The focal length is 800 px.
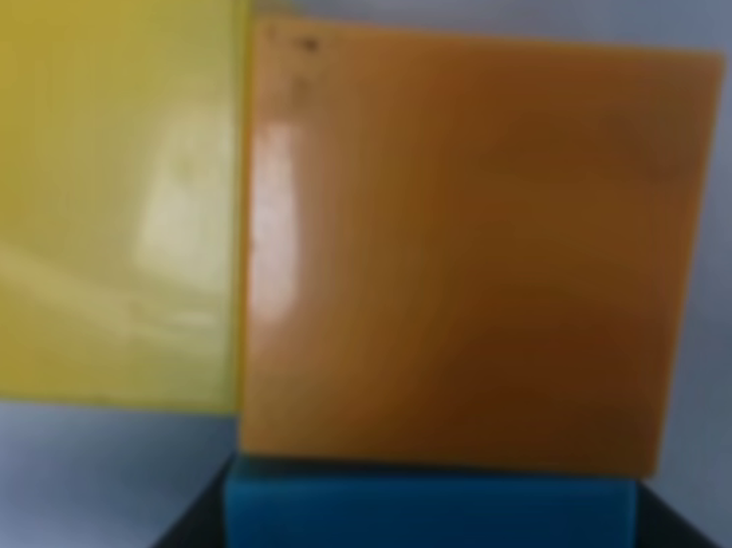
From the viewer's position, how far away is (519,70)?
0.248 feet

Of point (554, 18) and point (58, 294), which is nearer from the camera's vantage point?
point (58, 294)

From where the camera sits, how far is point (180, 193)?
8.0 cm

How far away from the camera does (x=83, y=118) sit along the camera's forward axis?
0.259ft

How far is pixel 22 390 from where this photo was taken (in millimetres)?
84

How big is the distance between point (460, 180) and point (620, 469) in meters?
0.036

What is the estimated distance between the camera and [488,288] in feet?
0.266

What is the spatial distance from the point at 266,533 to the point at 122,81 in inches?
1.97

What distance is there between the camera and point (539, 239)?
80mm

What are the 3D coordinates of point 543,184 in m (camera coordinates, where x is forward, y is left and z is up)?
(0.078, -0.017, 0.009)

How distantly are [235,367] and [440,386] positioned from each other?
0.070ft

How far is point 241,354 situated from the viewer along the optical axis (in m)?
0.084

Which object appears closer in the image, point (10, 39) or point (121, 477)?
point (10, 39)

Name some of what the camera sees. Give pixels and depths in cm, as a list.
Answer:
- blue block (432, 533): 8.9 cm
- orange block (472, 252): 8.0 cm

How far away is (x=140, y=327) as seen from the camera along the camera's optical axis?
0.083 metres

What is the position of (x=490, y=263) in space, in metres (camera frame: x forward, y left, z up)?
(0.081, -0.012, 0.001)
